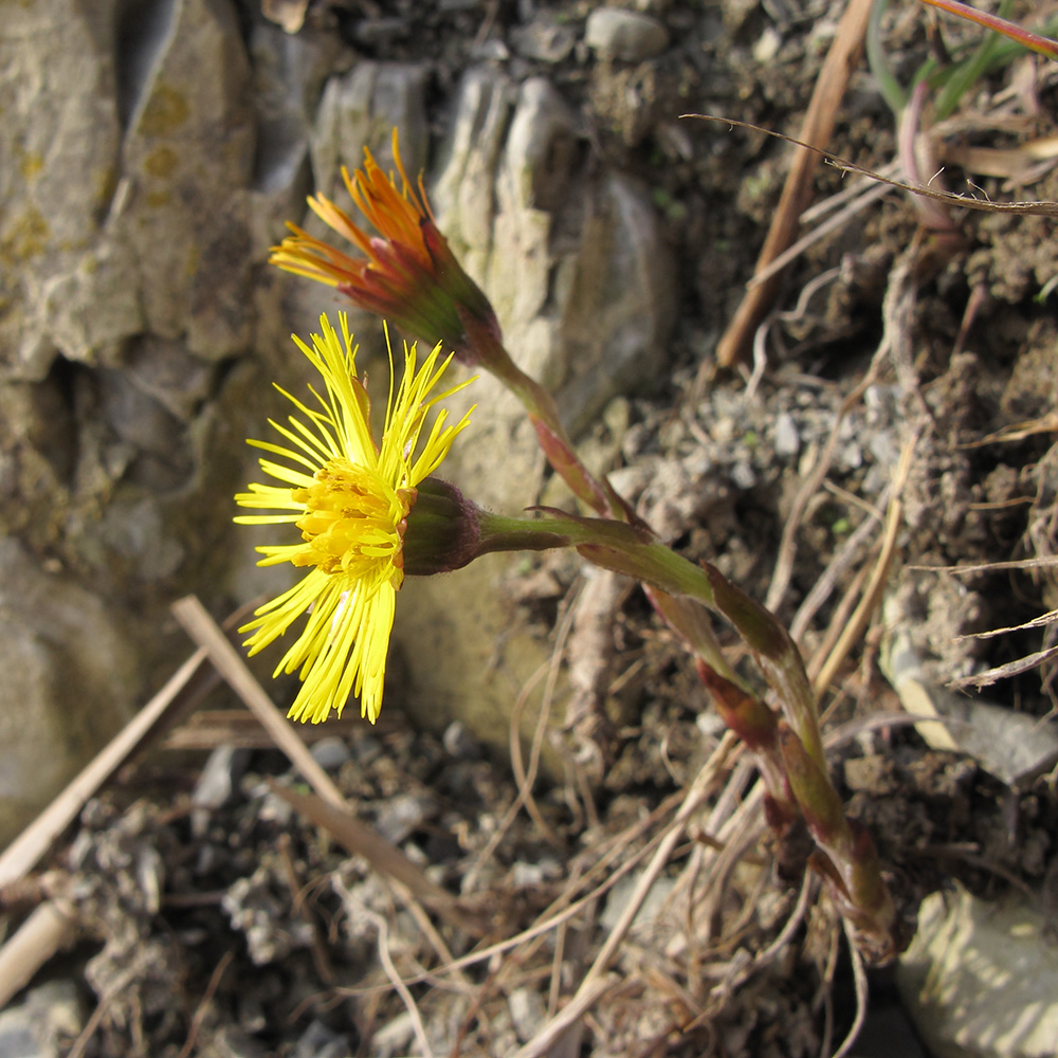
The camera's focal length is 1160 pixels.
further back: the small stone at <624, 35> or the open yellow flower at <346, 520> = small stone
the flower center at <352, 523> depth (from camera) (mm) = 76
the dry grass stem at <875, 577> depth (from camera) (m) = 0.098
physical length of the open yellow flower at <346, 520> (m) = 0.026
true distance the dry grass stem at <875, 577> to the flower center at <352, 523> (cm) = 4.7
